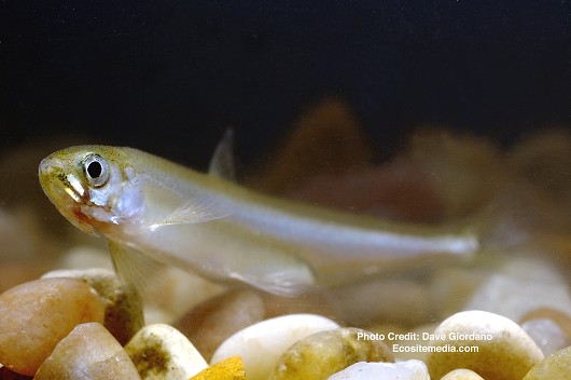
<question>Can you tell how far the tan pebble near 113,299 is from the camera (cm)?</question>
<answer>Roughly 8.6 centimeters</answer>
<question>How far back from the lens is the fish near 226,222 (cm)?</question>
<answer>Roughly 9.7 centimeters</answer>
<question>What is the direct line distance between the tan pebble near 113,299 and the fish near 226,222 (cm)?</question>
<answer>Roughly 1.7 centimeters</answer>
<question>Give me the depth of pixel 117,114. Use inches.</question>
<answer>Roughly 4.1 inches</answer>
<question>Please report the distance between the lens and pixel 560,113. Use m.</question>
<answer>Roughly 0.091 meters</answer>
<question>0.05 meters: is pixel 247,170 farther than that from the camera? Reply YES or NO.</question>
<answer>YES</answer>
